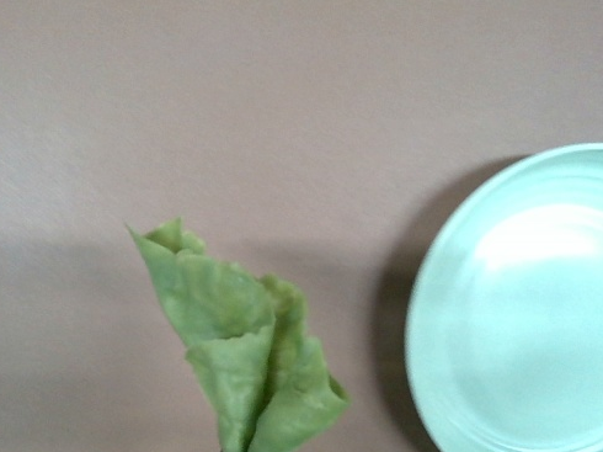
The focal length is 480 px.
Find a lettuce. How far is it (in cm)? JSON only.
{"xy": [244, 361], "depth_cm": 12.0}
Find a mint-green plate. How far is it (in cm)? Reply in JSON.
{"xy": [463, 447], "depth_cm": 26.0}
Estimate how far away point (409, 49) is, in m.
0.251
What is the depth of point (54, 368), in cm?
25.3
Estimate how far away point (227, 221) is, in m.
0.253
